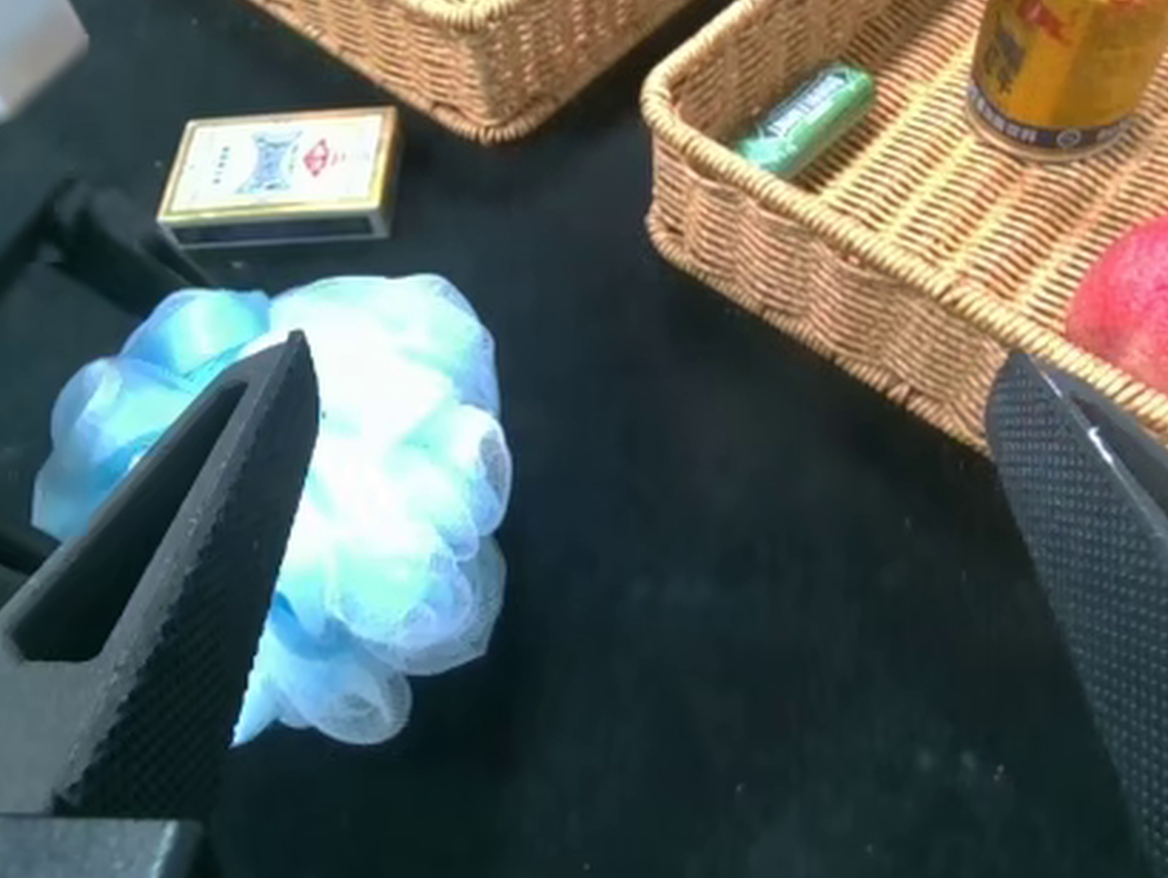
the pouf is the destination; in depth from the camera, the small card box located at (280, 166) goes closer
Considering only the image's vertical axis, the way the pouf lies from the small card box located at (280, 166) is down.
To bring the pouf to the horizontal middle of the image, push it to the right.
